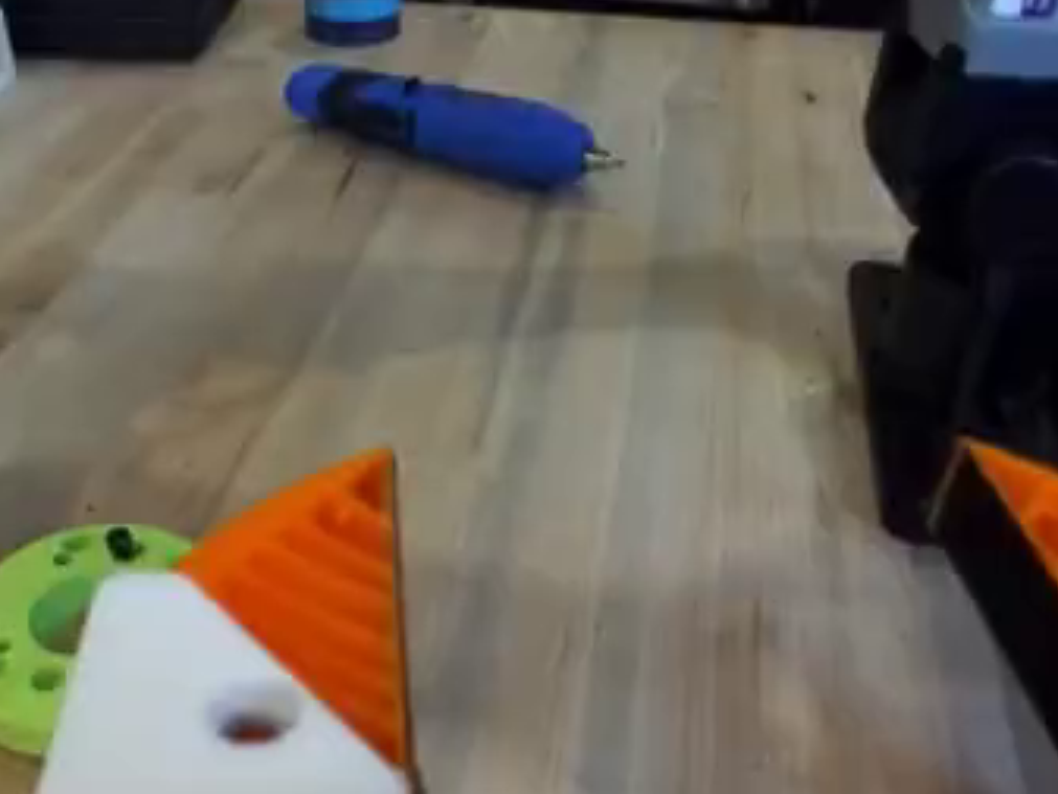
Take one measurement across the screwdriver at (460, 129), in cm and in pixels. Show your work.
Actual span ≈ 21.2 cm
Endpoints: (288, 95), (620, 161)
Apparent span = sqrt((620 - 288)^2 + (161 - 95)^2) = 338 px
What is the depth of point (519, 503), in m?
0.436
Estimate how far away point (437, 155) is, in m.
0.671
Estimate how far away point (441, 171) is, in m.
0.677
